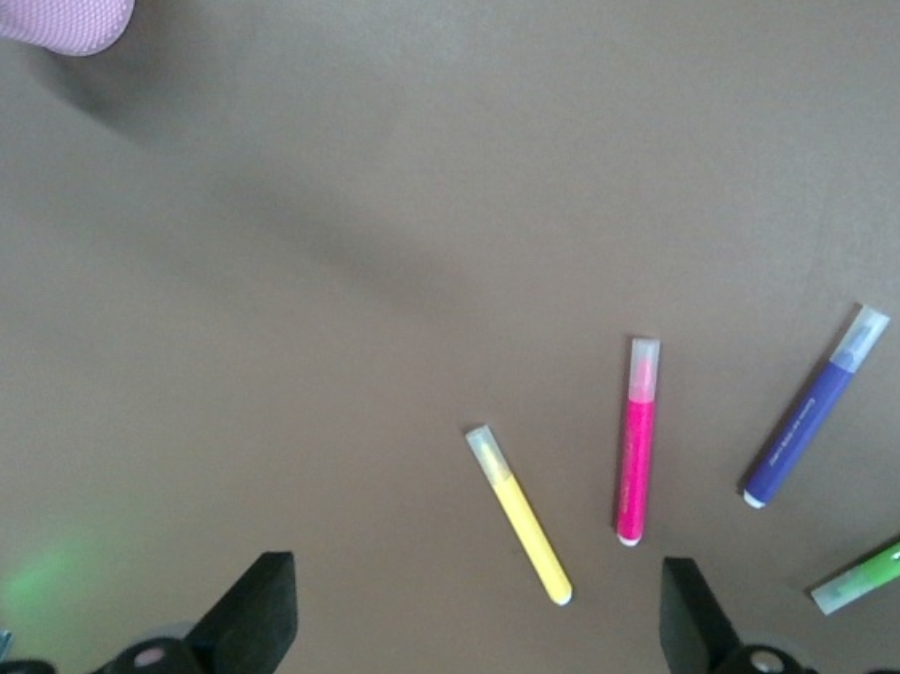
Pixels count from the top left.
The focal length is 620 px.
> If the image were cropped to keep only x < width / 2, would the blue marker near column 868, row 328 be cut out?
Yes.
> Suppose the yellow marker near column 486, row 450 stays put and the pink marker near column 639, row 416 is blown toward it. Would the pink marker near column 639, row 416 drift to the right in the photo?
No.
> A hand sweeping in sideways from the left side of the frame would come level with which one first, the yellow marker near column 486, row 450 or the blue marker near column 868, row 328?
The yellow marker.
> Which direction in the picture, right or left, would the pink marker near column 639, row 416 travel if it were pushed directly away from the gripper?
Right.
